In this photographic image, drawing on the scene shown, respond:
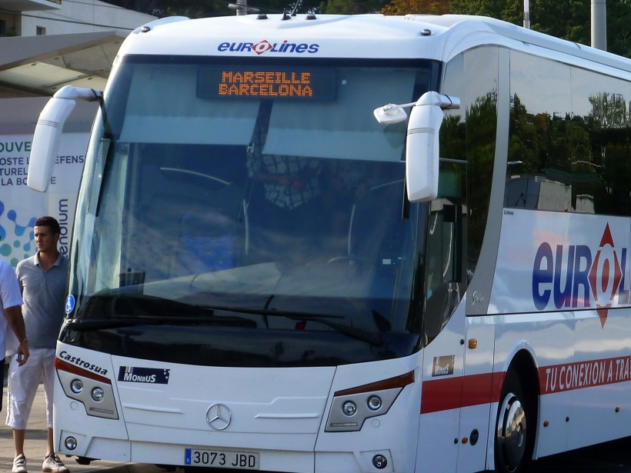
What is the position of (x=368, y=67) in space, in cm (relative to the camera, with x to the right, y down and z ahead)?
(34, -108, 909)

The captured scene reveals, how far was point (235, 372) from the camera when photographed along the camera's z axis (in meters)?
8.65

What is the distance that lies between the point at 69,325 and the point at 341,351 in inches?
71.3

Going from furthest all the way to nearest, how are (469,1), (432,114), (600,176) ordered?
(469,1)
(600,176)
(432,114)

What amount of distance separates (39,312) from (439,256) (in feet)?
10.3

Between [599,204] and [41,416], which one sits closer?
[599,204]

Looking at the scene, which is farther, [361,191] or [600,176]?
[600,176]

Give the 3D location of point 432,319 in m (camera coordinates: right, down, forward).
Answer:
(0.72, 0.51, 8.81)

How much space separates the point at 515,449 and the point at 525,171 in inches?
80.3

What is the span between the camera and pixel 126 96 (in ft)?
30.7

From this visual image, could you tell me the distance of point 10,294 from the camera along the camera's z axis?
9.74 meters

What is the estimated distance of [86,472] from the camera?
1029 cm

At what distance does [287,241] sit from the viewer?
28.6 feet

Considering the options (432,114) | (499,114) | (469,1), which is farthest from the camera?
(469,1)

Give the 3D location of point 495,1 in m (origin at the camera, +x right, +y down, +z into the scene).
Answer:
(7.18, -9.38, 56.94)

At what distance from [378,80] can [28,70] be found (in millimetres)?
6291

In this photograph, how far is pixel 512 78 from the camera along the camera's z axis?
1038 centimetres

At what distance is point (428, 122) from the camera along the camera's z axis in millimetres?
8271

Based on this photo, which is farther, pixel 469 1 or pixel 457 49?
pixel 469 1

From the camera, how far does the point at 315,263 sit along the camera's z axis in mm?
8639

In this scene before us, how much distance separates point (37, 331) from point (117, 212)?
1.74m

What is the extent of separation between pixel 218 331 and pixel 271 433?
70 centimetres

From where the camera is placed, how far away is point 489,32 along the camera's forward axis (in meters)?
10.0
